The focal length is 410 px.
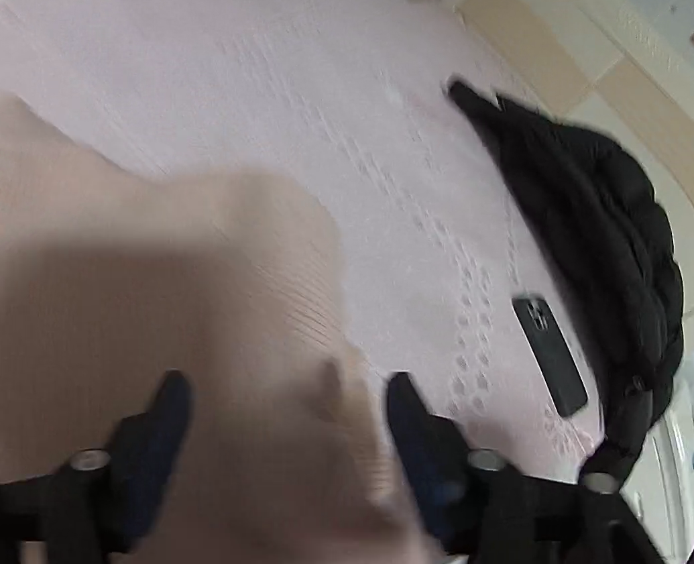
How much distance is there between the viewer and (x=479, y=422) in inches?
12.71

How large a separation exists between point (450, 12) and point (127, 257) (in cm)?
175.7

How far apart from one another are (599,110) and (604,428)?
1.115 meters

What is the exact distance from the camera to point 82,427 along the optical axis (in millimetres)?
149

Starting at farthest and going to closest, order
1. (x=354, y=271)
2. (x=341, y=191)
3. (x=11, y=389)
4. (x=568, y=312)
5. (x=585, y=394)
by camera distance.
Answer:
(x=568, y=312)
(x=585, y=394)
(x=341, y=191)
(x=354, y=271)
(x=11, y=389)

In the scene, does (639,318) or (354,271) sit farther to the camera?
(639,318)

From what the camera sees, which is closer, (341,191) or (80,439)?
(80,439)

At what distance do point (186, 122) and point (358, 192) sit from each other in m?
0.172

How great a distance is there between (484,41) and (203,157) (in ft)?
5.081

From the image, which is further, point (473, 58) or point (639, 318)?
point (473, 58)

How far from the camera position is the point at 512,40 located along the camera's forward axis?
130.6 cm

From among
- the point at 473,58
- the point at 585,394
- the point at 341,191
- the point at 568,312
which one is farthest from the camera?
the point at 473,58

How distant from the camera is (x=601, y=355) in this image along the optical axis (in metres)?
0.480

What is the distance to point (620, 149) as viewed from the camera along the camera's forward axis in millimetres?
640

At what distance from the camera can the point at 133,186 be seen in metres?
0.230

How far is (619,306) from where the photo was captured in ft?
1.454

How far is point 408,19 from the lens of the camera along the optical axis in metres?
0.946

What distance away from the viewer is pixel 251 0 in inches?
20.56

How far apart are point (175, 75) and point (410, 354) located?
0.331 m

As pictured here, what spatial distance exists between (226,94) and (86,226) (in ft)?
0.740

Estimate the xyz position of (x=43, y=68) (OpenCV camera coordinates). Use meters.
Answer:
(-0.256, -0.188, 0.250)

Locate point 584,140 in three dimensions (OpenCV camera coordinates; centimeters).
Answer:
(44.7, -25.1, 64.0)

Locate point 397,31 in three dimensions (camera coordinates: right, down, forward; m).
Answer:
(0.134, -0.561, 0.811)
